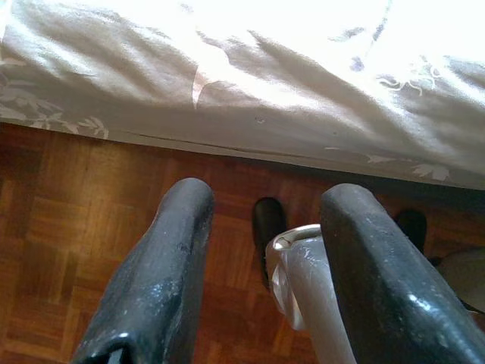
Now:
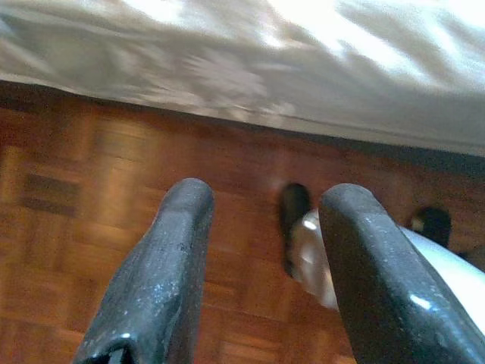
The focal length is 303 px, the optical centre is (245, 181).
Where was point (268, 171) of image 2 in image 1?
hidden
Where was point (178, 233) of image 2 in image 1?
on the gripper
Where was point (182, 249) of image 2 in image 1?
on the gripper
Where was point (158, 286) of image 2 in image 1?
on the gripper
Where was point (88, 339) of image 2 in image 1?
on the gripper
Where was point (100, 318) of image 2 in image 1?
on the gripper
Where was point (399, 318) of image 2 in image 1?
on the gripper
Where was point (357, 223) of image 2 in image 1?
on the gripper
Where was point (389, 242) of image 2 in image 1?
on the gripper
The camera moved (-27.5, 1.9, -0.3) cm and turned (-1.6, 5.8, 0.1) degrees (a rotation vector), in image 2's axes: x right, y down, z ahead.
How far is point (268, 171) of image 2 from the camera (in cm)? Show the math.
Same point in image 1: hidden, so can't triangulate
Depth ≈ 65.0 cm
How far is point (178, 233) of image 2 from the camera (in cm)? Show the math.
Same point in image 1: it moves with the camera, so can't triangulate
Depth ≈ 6.7 cm
